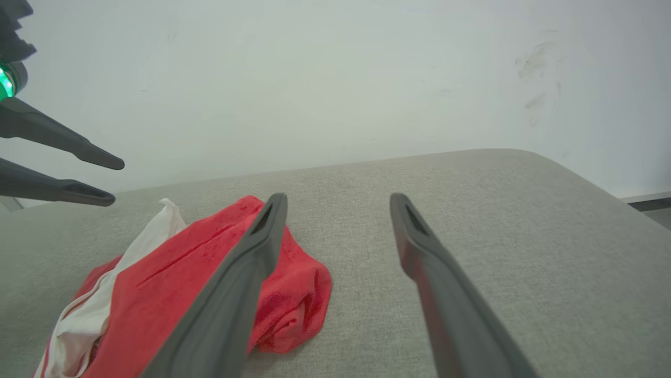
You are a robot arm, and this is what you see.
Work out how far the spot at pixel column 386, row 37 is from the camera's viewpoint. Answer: 50.0 cm
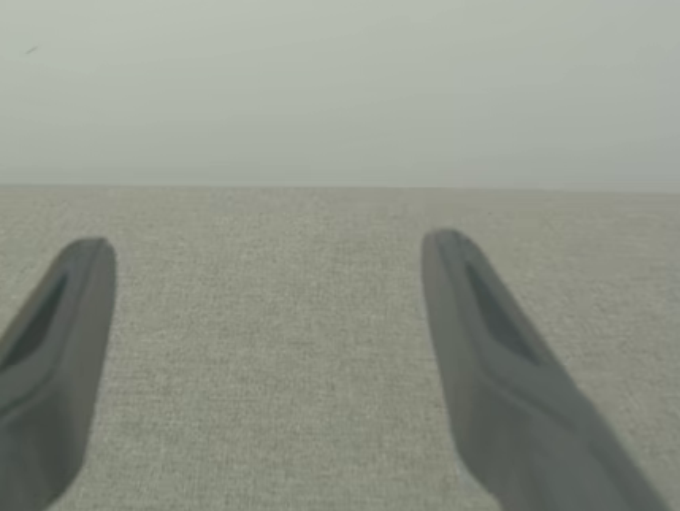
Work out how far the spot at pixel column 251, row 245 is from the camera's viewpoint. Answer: 41.3 cm
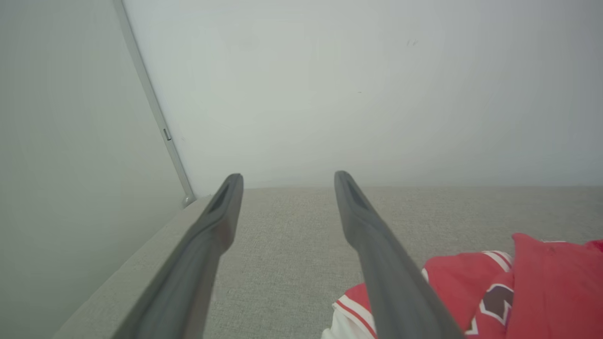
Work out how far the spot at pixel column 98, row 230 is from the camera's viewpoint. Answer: 49.7 cm
